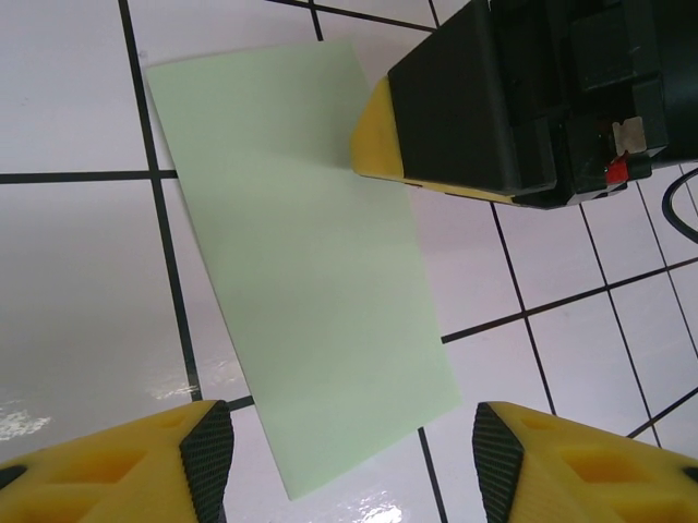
The distance from the fingertips to the paper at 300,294 is 110mm.
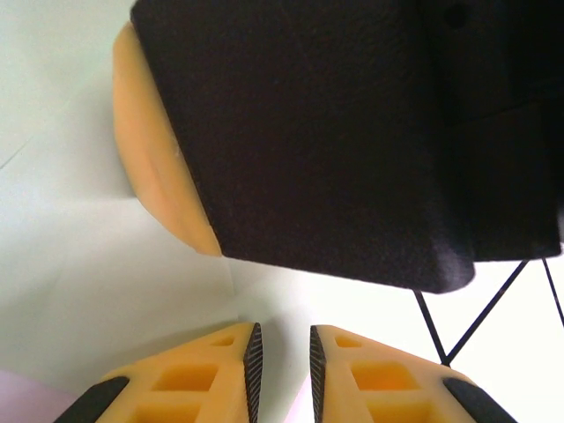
The distance from the fingertips to the paper at 88,238 is 55mm.
